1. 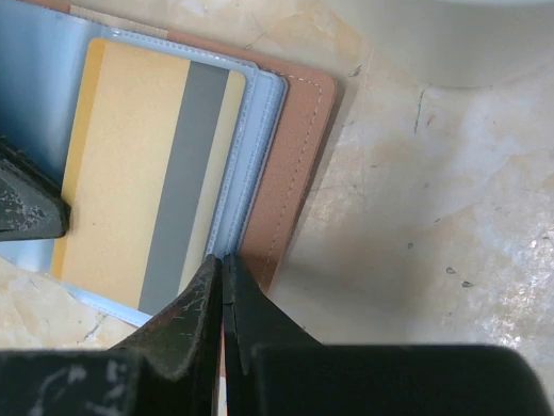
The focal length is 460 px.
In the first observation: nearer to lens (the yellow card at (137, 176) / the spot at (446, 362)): spot at (446, 362)
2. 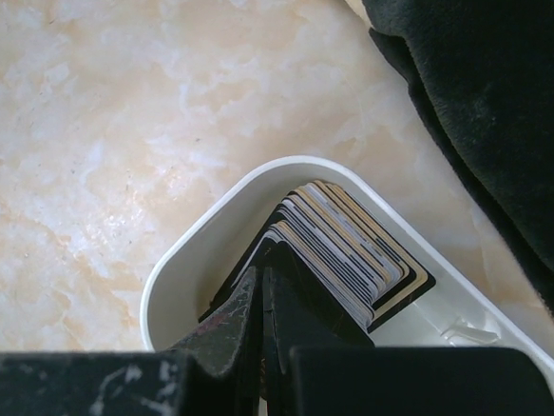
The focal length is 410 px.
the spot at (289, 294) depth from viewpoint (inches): 4.5
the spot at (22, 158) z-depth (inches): 10.2
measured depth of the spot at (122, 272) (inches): 9.4
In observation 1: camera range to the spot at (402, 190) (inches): 5.4
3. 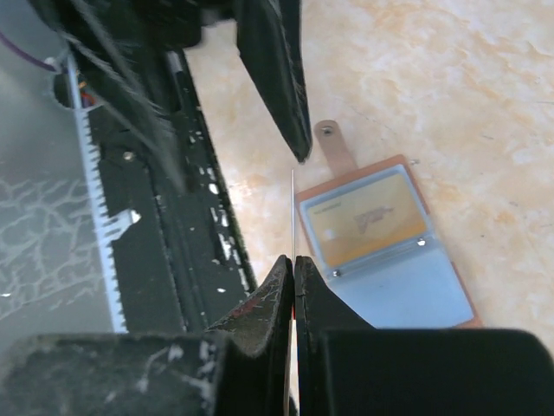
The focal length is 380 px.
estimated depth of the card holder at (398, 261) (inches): 11.3
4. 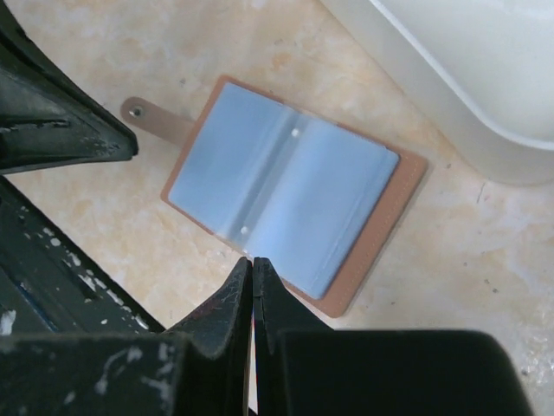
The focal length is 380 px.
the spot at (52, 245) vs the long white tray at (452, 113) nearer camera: long white tray at (452, 113)
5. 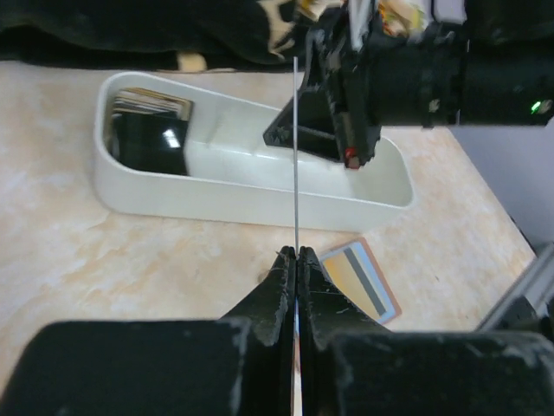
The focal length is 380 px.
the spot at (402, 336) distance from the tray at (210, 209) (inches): 13.2
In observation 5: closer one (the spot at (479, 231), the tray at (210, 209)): tray at (210, 209)
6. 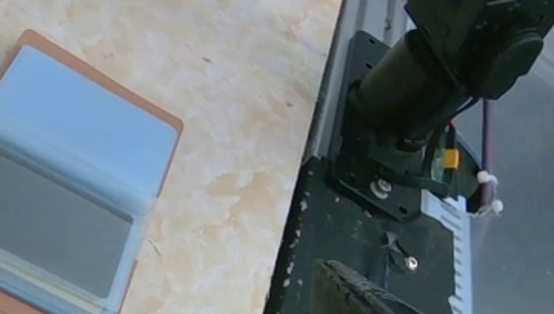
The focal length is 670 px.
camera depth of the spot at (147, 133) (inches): 13.9
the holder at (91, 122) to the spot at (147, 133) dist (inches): 1.3
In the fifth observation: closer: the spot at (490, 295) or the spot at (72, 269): spot at (72, 269)
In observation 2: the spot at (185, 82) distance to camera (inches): 10.3
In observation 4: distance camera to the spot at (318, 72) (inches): 9.8
